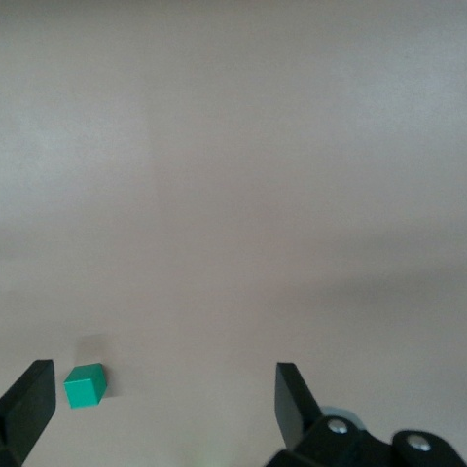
Question: Would the NumPy slice img[:, img.shape[1] // 2:] include the blue block at (85,384)?
Answer: no

Question: To find the blue block at (85,384) in a copy of this photo rotated 180 degrees, should you look on the right or left?
Answer: right

